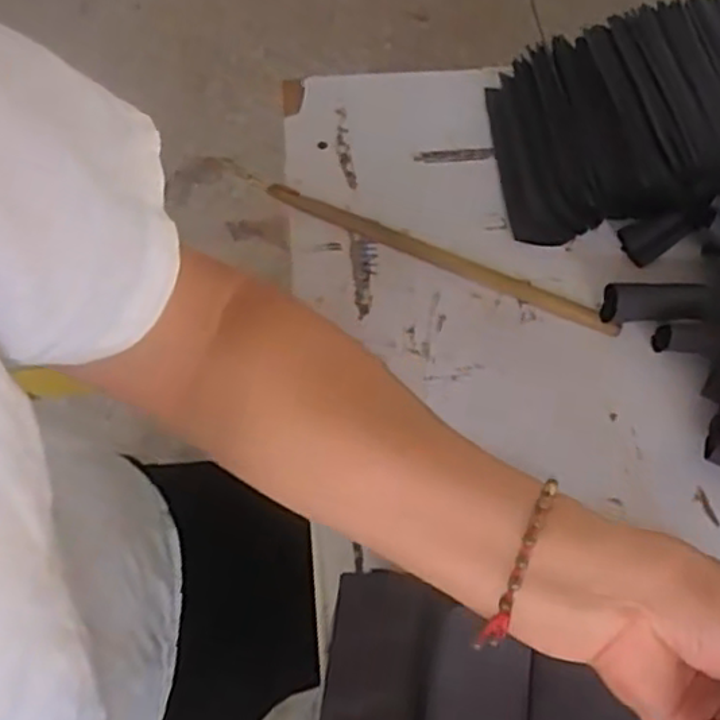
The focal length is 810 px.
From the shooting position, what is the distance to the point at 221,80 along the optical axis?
1692 mm

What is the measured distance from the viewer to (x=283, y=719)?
1.179 metres

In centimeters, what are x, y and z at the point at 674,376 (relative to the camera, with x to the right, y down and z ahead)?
(21.4, 1.1, 53.6)

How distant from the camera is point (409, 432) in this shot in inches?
14.53

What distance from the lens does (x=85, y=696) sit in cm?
35.0

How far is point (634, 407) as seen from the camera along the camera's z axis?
0.531 m

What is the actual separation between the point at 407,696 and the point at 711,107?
411mm

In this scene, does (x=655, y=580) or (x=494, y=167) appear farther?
(x=494, y=167)

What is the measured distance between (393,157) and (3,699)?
0.448m

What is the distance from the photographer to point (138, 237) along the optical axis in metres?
0.333

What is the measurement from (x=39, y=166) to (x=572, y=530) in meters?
0.248

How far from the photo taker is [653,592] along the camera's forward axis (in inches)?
13.16

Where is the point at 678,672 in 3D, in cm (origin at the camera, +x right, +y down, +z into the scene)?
(13.5, 13.1, 34.8)

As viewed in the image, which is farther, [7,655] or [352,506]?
[352,506]

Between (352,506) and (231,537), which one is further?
(231,537)

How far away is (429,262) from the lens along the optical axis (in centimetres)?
58.0

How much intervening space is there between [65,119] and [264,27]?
208.0 centimetres

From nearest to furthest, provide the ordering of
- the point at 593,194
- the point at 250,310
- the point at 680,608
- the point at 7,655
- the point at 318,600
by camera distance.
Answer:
1. the point at 7,655
2. the point at 680,608
3. the point at 250,310
4. the point at 318,600
5. the point at 593,194

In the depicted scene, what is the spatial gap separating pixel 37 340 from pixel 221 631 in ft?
1.211

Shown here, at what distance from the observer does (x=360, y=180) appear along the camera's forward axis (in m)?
0.612

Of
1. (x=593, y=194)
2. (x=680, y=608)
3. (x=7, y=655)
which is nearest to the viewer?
(x=7, y=655)

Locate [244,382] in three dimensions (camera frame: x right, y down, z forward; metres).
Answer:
(-0.051, 0.009, 0.378)
